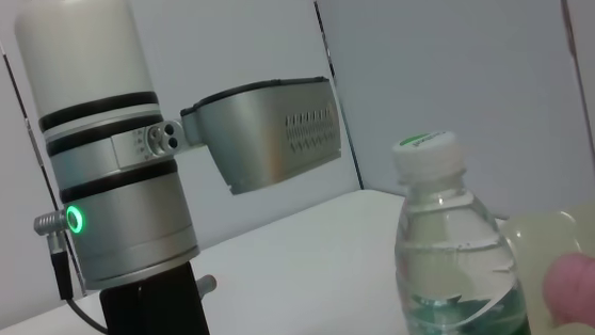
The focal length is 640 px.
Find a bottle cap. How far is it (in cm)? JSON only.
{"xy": [428, 157], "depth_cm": 31.0}
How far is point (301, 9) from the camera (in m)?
0.883
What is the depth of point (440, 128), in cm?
72.6
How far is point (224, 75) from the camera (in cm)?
85.2
